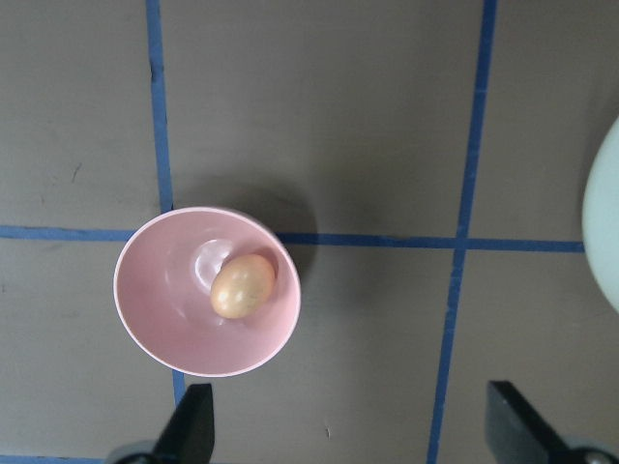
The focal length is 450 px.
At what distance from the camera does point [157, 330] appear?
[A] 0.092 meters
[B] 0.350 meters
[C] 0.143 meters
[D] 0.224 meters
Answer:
B
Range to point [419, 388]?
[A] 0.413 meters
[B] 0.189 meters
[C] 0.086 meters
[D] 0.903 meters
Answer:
A
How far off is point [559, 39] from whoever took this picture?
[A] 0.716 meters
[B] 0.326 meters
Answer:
B
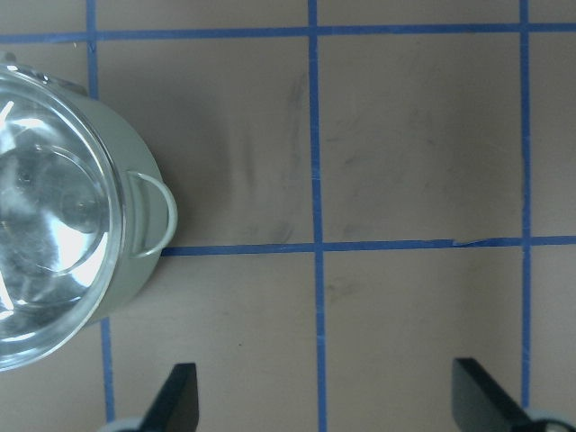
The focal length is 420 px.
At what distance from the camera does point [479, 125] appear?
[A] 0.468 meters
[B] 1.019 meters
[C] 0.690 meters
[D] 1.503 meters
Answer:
A
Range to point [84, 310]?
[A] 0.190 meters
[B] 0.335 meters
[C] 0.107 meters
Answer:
B
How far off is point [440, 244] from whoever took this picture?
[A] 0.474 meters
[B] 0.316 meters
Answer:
A
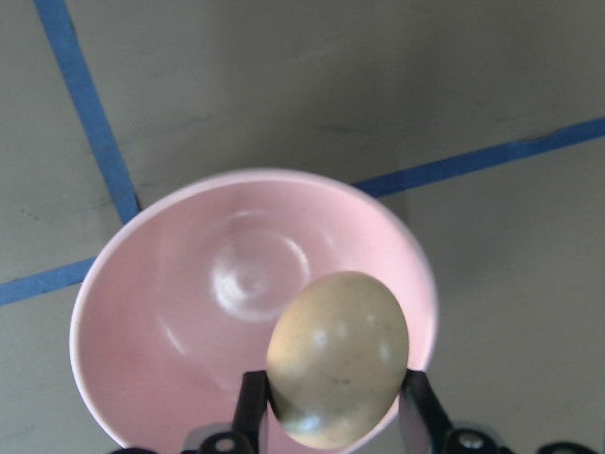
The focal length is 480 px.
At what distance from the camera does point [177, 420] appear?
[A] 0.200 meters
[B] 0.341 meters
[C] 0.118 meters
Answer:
A
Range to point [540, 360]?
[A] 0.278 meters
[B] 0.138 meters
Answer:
A
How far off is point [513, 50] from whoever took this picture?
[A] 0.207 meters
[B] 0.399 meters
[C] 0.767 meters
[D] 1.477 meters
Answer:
A
